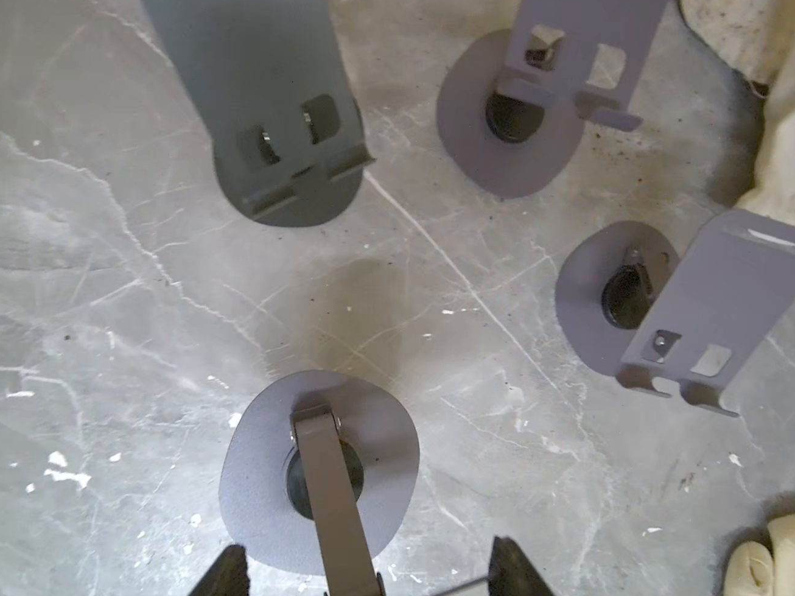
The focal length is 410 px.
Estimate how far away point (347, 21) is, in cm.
23.0
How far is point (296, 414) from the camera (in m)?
0.170
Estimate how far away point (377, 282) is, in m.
0.239
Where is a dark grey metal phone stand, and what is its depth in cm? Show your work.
Pixel: (244, 20)
Edges: (194, 104), (341, 62)
Size in pixels = sqrt((341 - 194)^2 + (104 - 62)^2) = 153 px
True size: about 5.8 cm
Distance from the camera = focal length * true size / size in pixels = 410 * 5.8 / 153 = 15.5 cm
